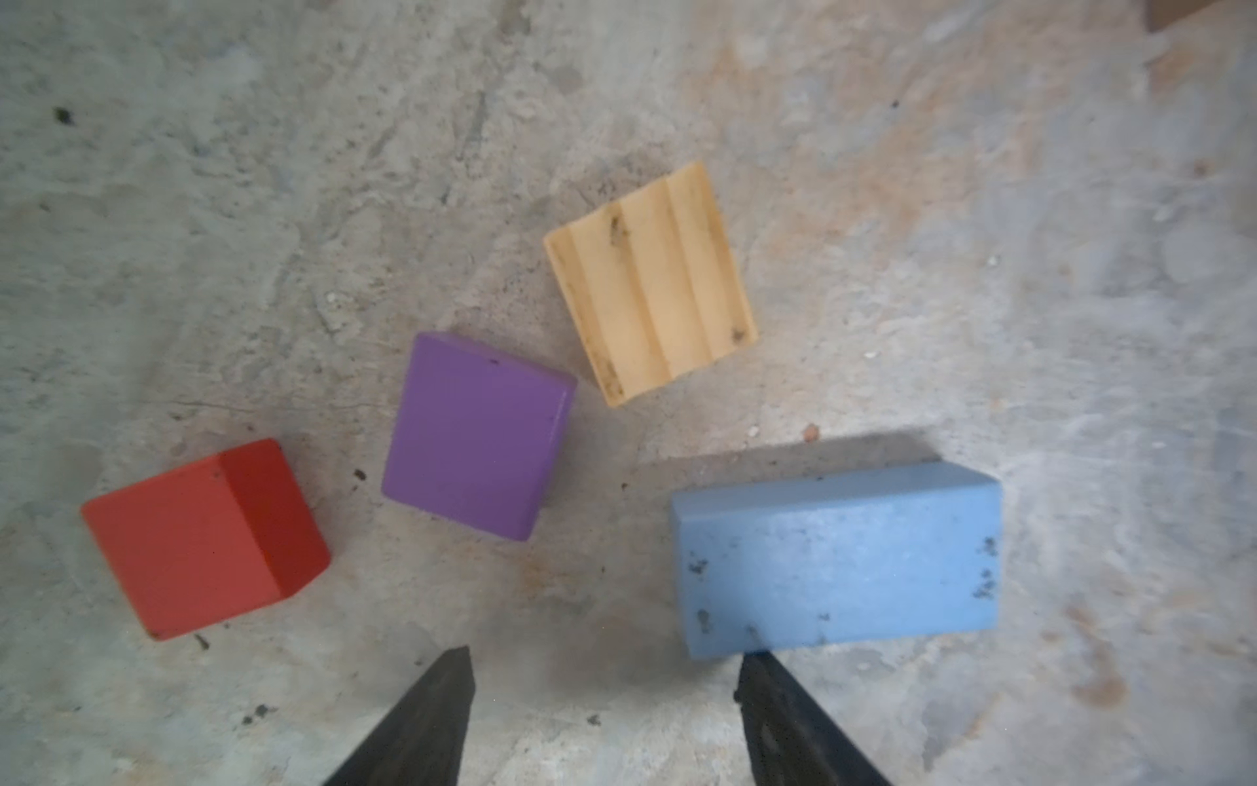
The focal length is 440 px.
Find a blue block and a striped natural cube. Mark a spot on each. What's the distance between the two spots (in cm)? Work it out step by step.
Blue block: at (857, 555), depth ~ 8.3 cm
Striped natural cube: at (643, 260), depth ~ 7.5 cm
Difference across the image ~ 6.4 cm
Depth difference = 8.3 - 7.5 = 0.8 cm
Total distance = sqrt(difference across the image**2 + depth difference**2) = sqrt(6.4**2 + 0.8**2) = 6.4 cm
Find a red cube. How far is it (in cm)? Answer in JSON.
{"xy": [207, 536], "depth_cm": 8.4}
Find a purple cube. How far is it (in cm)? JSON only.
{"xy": [482, 413], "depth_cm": 7.9}
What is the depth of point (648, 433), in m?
0.095
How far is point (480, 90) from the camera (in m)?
0.083
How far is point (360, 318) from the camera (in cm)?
9.1
